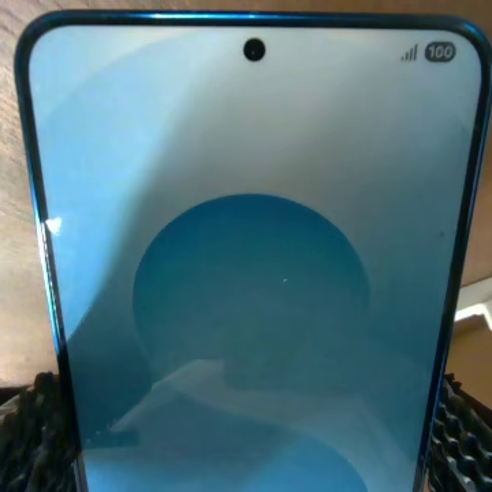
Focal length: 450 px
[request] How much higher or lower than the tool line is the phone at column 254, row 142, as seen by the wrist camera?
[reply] 5.6 centimeters up.
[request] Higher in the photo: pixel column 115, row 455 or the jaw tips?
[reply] The jaw tips.
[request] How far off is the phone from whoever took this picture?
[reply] 7.0 centimeters.
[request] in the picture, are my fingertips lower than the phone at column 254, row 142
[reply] Yes.
